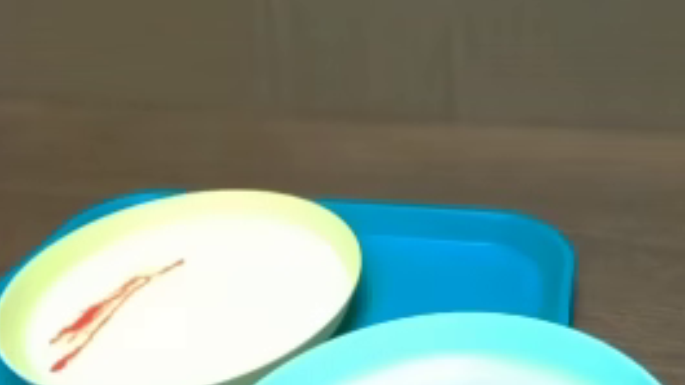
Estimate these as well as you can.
Please tell me the depth of the spot at 63,355 as seen from the camera. Answer in centimeters. Use a full sentence.

The spot at 63,355 lies at roughly 42.7 cm from the camera.

Depth comparison between the spot at 3,161 and the spot at 616,156: which is farther? Use a full sentence.

Looking at the spot at 3,161 and the spot at 616,156, the one further back is the spot at 3,161.

the depth at the spot at 187,19? Answer in centimeters. Use a full sentence.

The range from the camera to the spot at 187,19 is 70.3 cm.

